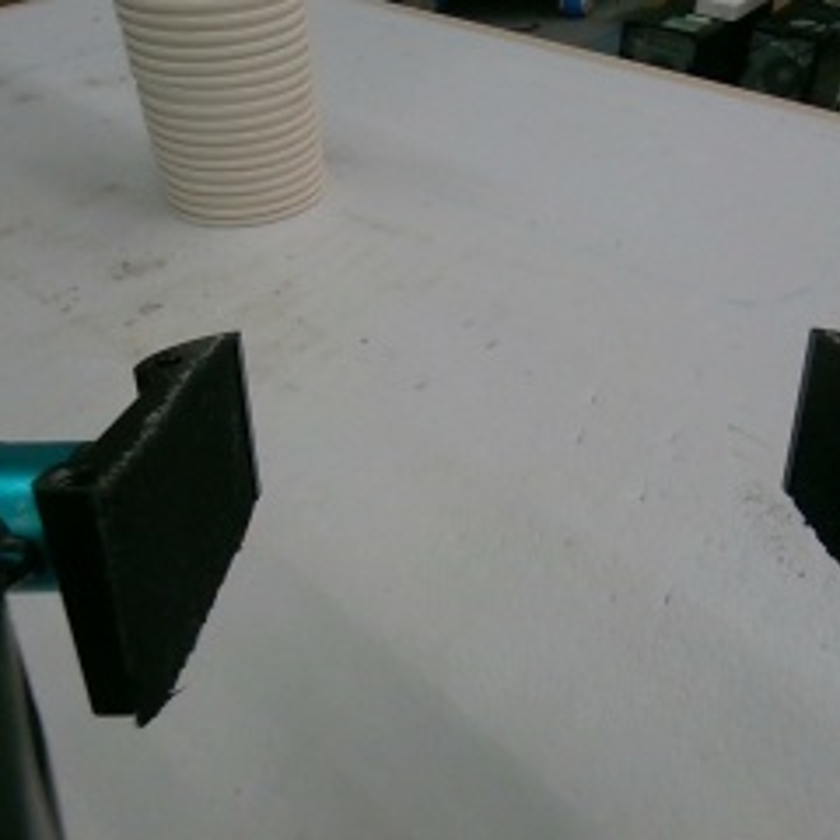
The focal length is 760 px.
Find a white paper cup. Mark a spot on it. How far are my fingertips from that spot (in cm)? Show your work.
Where the fingertips would meet: at (521, 463), depth: about 11.2 cm
White paper cup: at (218, 50), depth: about 28.1 cm
Forward = object depth - fingertip depth = 28.1 - 11.2 = 16.9 cm
Right of the fingertips: about -9.9 cm
Down from the fingertips: about -14.3 cm
Straight-line distance = sqrt(forward^2 + right^2 + down^2) = sqrt(16.9^2 + (-9.9)^2 + (-14.3)^2) = 24.3 cm
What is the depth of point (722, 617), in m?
0.186
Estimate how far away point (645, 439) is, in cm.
23.1
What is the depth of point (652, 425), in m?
0.236
